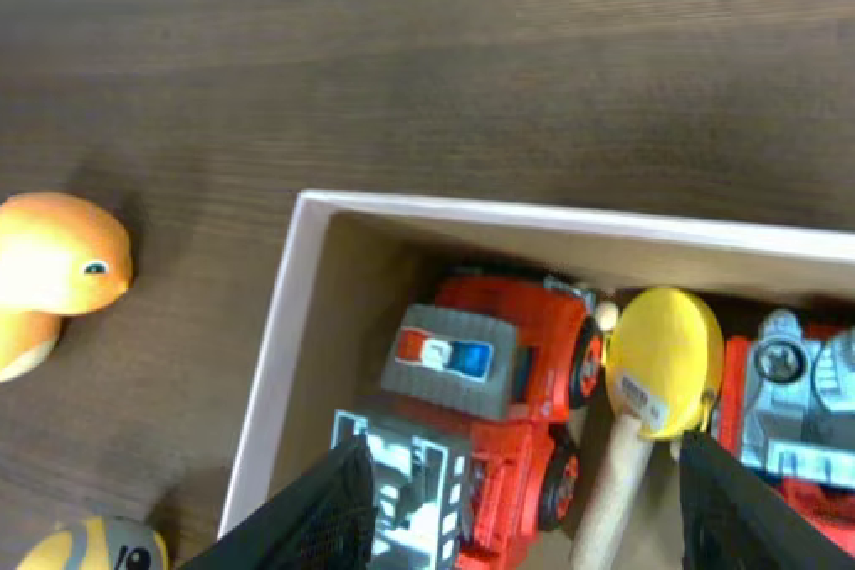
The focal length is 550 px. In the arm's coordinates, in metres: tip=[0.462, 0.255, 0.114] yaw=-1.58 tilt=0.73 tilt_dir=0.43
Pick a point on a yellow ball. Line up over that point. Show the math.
Yellow ball: pixel (103, 543)
Going straight down, the gripper lands at: (615, 429)
Gap right in the image ≈ -0.229 m
Gap up in the image ≈ -0.055 m
Image right, in the arm's axes = (cos(yaw), sin(yaw)) = (cos(-1.58), sin(-1.58)) = (-0.009, -1.000)
Image up, in the arm's axes = (-sin(yaw), cos(yaw)) = (1.000, -0.009)
Move = gap right × image right + gap up × image up = -0.229 × (-0.009, -1.000) + (-0.055) × (1.000, -0.009) = (-0.053, 0.229) m
Goal = tip + move = (0.462, 0.255) + (-0.053, 0.229) = (0.409, 0.484) m
Length of the move = √((-0.053)² + 0.229²) = 0.235 m
Lined up to begin with (within 0.02 m)? 0.235 ≥ 0.02, so no
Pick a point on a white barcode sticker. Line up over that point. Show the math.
White barcode sticker: pixel (644, 402)
Going straight down, the gripper lands at: (615, 429)
Gap right in the image ≈ 0.011 m
Gap up in the image ≈ 0.009 m
Image right, in the arm's axes = (cos(yaw), sin(yaw)) = (cos(-1.58), sin(-1.58)) = (-0.009, -1.000)
Image up, in the arm's axes = (-sin(yaw), cos(yaw)) = (1.000, -0.009)
Move = gap right × image right + gap up × image up = 0.011 × (-0.009, -1.000) + 0.009 × (1.000, -0.009) = (0.009, -0.011) m
Goal = tip + move = (0.462, 0.255) + (0.009, -0.011) = (0.471, 0.244) m
Length of the move = √(0.009² + (-0.011)²) = 0.014 m
Lined up to begin with (within 0.02 m)? 0.014 < 0.02, so yes
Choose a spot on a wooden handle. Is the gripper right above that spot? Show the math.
Wooden handle: pixel (603, 522)
Going straight down, the gripper lands at: (615, 429)
Gap right in the image ≈ -0.007 m
Gap up in the image ≈ -0.031 m
Image right, in the arm's axes = (cos(yaw), sin(yaw)) = (cos(-1.58), sin(-1.58)) = (-0.009, -1.000)
Image up, in the arm's axes = (-sin(yaw), cos(yaw)) = (1.000, -0.009)
Move = gap right × image right + gap up × image up = -0.007 × (-0.009, -1.000) + (-0.031) × (1.000, -0.009) = (-0.031, 0.007) m
Goal = tip + move = (0.462, 0.255) + (-0.031, 0.007) = (0.431, 0.262) m
Length of the move = √((-0.031)² + 0.007²) = 0.032 m
Lined up (within 0.02 m)? 0.032 ≥ 0.02, so no
